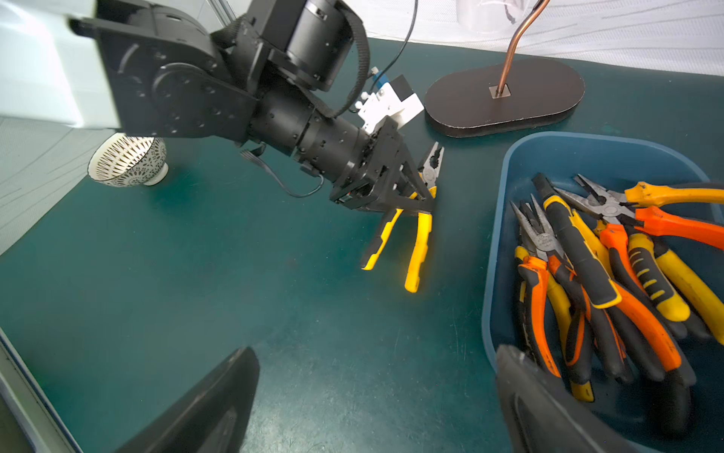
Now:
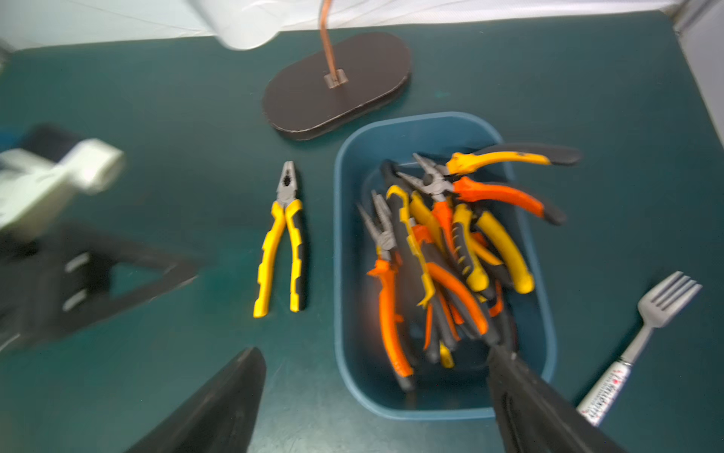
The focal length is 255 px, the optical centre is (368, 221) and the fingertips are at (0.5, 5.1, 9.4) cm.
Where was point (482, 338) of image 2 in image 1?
[668, 377]
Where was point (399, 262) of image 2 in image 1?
[554, 267]
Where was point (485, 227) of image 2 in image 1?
[666, 266]
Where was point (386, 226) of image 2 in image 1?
[547, 229]
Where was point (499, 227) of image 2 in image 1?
[689, 271]
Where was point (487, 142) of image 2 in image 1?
[685, 179]
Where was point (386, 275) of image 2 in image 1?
[542, 273]
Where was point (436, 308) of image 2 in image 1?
[600, 324]
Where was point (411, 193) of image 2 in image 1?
[571, 209]
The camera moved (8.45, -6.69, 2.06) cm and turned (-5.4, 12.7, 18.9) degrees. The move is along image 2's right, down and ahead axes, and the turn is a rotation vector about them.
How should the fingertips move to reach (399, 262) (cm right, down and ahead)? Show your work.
Same point in image 1: (554, 267)
Lens distortion: small
Corrected for the turn = (554, 267) rotated by (5.4, -12.7, -18.9) degrees = (479, 193)
Disparity in x = 479 − 399 = 80 px
Pixels from centre = 479 − 368 = 111 px
Depth = (focal length × move right − pixels from centre × move ahead) / disparity = (255 × 8.45 − 111 × 2.06) / 80 = (2154.75 − 228.66) / 80 = 1926.09 / 80 = 24.1 cm
Right of the camera ≈ 2.9 cm
Down from the camera ≈ 3.6 cm
From the fingertips = (right, down, depth) − fingertips = (2.9, 3.6, 24.1) − (0.5, 5.1, 9.4) = (2.4, -1.5, 14.7) cm
Between the fingers? no
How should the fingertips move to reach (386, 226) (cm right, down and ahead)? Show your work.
Same point in image 1: (547, 229)
Lens distortion: small
Corrected for the turn = (547, 229) rotated by (5.4, -12.7, -18.9) degrees = (465, 162)
Disparity in x = 465 − 386 = 79 px
Pixels from centre = 465 − 368 = 97 px
Depth = (focal length × move right − pixels from centre × move ahead) / disparity = (255 × 8.45 − 97 × 2.06) / 79 = (2154.75 − 199.82) / 79 = 1954.93 / 79 = 24.7 cm
Right of the camera = (x − centre x) × depth / focal length = (386 − 368) × 24.7 / 255 = 1.7 cm
Down from the camera = (y − centre y) × depth / focal length = (226 − 221) × 24.7 / 255 = 0.5 cm
From the fingertips = (right, down, depth) − fingertips = (1.7, 0.5, 24.7) − (0.5, 5.1, 9.4) = (1.2, -4.6, 15.3) cm
Between the fingers? no
